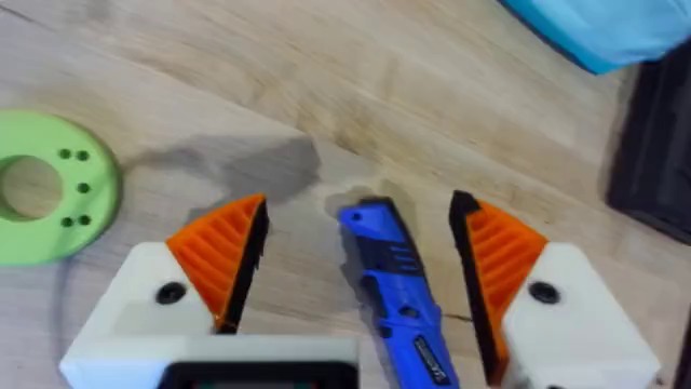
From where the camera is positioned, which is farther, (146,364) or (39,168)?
(39,168)

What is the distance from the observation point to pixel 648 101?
422 millimetres

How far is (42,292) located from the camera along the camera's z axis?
9.54 inches

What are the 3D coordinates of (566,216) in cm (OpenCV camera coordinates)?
(22.4, 2.9, 40.9)

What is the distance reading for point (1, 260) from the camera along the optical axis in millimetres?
220

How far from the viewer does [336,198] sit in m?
0.312

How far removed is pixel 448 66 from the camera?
0.350 metres

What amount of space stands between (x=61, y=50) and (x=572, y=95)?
441 millimetres

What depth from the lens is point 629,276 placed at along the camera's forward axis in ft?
1.474

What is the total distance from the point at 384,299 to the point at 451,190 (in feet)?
0.398

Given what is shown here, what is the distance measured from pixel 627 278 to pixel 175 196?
1.574 ft

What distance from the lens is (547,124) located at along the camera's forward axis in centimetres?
39.7

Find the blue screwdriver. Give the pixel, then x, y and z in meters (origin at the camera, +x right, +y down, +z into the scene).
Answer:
(394, 297), at (0.033, 0.080, 0.290)

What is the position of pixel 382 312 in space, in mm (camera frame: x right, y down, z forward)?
(24, 93, 295)

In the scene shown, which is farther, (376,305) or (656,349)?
(656,349)

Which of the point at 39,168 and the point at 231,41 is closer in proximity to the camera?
the point at 39,168

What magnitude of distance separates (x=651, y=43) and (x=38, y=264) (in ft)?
1.654

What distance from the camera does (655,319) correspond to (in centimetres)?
46.8
